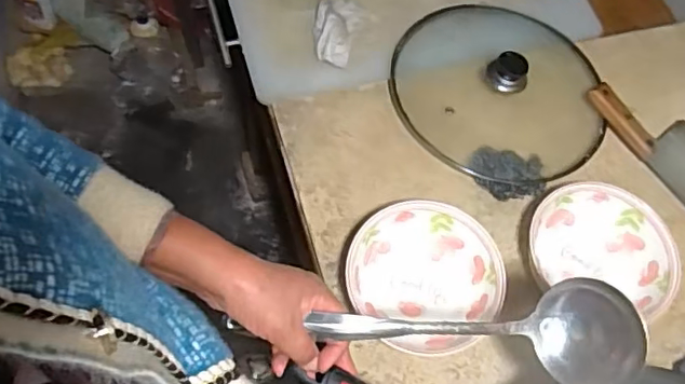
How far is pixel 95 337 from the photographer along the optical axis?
0.266 m

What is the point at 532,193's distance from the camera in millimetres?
793

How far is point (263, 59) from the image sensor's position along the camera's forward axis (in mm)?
862

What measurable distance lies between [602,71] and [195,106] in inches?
40.84

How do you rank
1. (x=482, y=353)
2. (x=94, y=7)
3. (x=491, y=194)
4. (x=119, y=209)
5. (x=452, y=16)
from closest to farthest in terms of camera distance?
(x=119, y=209) < (x=482, y=353) < (x=491, y=194) < (x=452, y=16) < (x=94, y=7)

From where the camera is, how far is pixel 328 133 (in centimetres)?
82.2

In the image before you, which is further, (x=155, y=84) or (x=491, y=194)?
(x=155, y=84)

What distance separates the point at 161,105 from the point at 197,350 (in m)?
1.301

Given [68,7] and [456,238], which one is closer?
[456,238]

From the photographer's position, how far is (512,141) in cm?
82.9

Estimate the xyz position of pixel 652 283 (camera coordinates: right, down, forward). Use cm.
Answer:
(35.8, 10.6, 72.0)

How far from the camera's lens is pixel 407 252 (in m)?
0.737

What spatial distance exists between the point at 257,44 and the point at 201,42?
0.837 m

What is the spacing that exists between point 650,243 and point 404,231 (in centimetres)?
29.8

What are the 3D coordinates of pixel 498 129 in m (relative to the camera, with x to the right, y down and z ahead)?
(0.208, -0.083, 0.830)

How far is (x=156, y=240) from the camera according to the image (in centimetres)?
47.9

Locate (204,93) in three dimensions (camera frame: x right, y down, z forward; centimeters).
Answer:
(-35.7, -25.6, 161.6)

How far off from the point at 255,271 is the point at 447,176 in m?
0.376

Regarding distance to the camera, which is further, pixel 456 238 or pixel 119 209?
pixel 456 238

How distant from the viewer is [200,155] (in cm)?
155.5

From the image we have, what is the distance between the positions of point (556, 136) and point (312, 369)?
1.626 ft

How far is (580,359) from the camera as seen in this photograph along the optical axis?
1.666ft

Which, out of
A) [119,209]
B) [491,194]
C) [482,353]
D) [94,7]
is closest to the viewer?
[119,209]
